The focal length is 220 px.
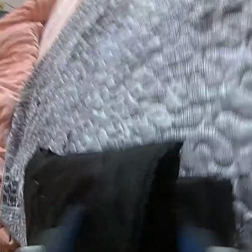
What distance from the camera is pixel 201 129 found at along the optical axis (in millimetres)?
174

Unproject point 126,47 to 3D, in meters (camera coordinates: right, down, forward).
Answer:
(0.001, -0.115, 0.305)

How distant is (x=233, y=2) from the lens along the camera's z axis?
167mm

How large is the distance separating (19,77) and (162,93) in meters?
0.961

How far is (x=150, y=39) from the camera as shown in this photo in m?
0.261

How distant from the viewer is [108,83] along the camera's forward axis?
323mm

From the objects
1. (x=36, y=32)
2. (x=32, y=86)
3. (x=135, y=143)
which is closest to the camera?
(x=135, y=143)

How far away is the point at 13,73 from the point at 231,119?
1.089 m

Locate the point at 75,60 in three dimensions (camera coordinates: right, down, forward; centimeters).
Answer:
(-11.5, -15.3, 48.1)

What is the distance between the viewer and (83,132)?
35.7 centimetres

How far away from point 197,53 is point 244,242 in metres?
0.168

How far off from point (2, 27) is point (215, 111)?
4.706 feet

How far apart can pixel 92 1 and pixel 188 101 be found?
482 millimetres

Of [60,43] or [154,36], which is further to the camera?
[60,43]

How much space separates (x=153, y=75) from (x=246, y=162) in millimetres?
142

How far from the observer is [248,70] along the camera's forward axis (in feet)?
0.486

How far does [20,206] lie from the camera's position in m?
0.735

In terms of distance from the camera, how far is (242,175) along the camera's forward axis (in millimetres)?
136

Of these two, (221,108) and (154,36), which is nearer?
(221,108)

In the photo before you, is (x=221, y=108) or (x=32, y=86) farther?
(x=32, y=86)

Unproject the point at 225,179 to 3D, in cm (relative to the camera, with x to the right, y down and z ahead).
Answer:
(7.2, 3.7, 14.3)

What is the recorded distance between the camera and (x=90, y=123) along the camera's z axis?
0.341m

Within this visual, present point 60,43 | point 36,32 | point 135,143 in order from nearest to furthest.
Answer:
point 135,143
point 60,43
point 36,32
